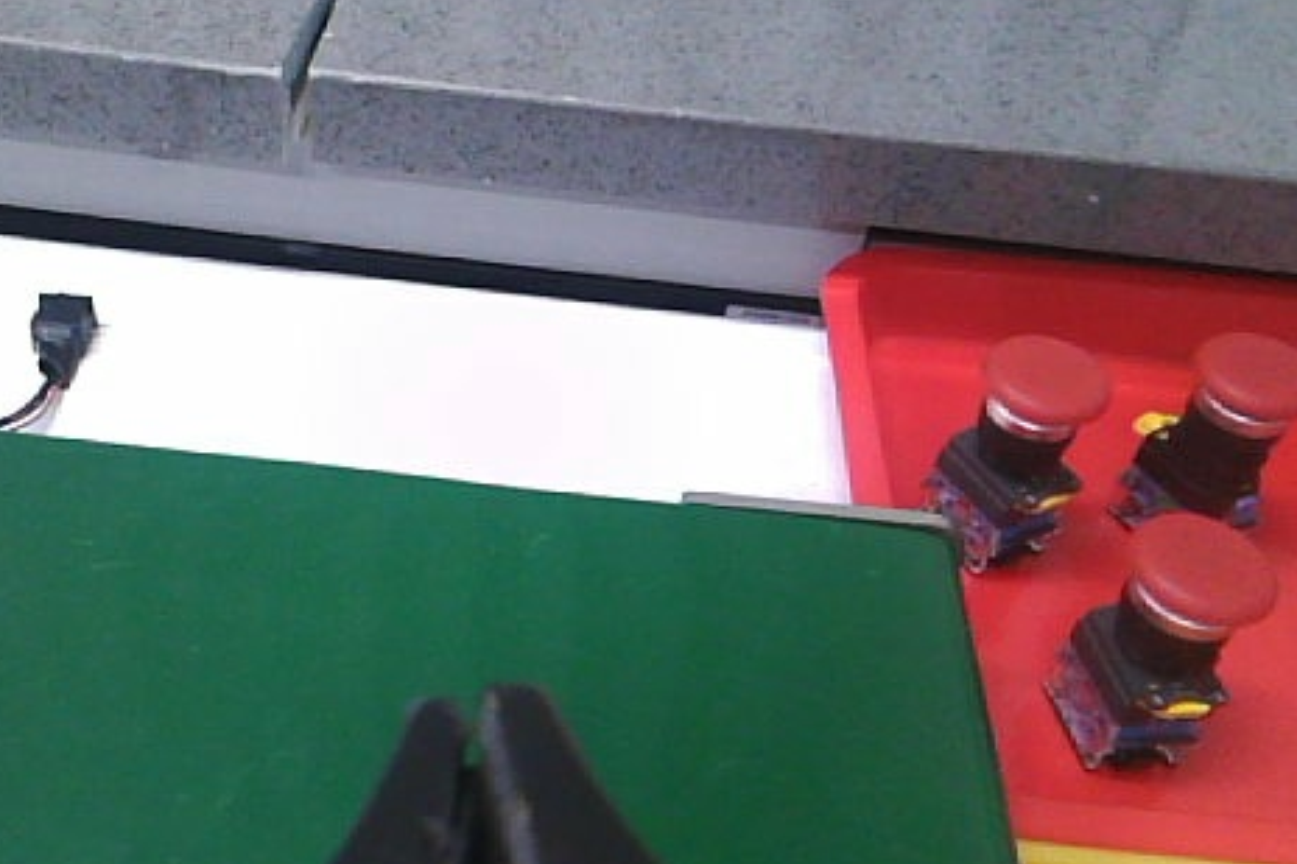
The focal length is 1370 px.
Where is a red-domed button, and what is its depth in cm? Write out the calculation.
Location: (1208, 582)
Opposite edges: (1133, 574), (1273, 574)
Span in pixels = 1273 - 1133 = 140 px
Physical span: about 3.6 cm
Depth = focal length * physical span / span in pixels = 1370 * 3.6 / 140 = 35.2 cm
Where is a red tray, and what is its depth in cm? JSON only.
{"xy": [1270, 792], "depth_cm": 40.8}
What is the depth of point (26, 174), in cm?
56.2
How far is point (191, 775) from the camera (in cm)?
32.0
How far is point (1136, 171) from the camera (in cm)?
48.4
